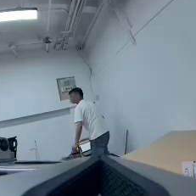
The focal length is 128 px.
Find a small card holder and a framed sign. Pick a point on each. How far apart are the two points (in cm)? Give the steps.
Small card holder: at (191, 171), depth ≈ 46.9 cm
Framed sign: at (66, 87), depth ≈ 299.4 cm
Difference across the image ≈ 131.3 cm
Depth difference = 299.4 - 46.9 = 252.5 cm
Total distance = sqrt(difference across the image^2 + depth difference^2) = sqrt(131.3^2 + 252.5^2) = 284.6 cm
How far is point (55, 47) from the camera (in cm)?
295.2
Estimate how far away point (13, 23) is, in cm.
204.9
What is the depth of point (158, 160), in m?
0.80
